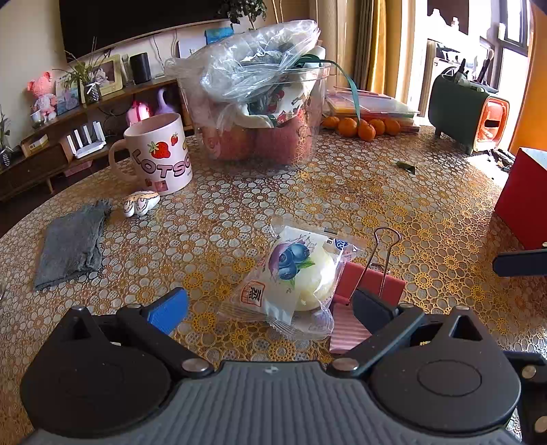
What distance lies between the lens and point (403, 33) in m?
1.084

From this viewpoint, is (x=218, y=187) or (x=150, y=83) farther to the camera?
(x=150, y=83)

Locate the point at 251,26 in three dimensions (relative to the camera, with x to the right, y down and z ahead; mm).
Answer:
(-123, -1334, 1304)

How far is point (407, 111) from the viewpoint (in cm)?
45.2

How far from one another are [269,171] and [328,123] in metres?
0.192

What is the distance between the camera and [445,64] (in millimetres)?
1244

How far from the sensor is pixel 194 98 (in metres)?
0.285

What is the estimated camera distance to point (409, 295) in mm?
200

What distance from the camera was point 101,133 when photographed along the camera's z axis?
1.360 metres

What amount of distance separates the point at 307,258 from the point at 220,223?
0.433 ft

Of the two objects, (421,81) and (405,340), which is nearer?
(405,340)

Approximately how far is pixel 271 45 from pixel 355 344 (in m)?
0.362

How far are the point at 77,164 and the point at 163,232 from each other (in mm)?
1611

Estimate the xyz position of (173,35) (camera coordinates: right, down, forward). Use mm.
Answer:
(-670, -1328, 1297)

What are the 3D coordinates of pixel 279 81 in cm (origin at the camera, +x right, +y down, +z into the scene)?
(1.2, -19.4, 30.2)

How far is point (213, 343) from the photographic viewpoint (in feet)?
0.590

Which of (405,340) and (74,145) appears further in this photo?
(74,145)

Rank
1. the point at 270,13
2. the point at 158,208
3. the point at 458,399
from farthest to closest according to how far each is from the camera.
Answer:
the point at 270,13, the point at 158,208, the point at 458,399

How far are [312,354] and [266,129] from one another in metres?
0.269

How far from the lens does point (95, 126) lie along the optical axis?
1.332m

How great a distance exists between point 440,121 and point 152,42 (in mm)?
1779

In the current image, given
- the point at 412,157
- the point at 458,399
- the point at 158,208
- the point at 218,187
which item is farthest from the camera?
the point at 412,157

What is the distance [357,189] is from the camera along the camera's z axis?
320 mm
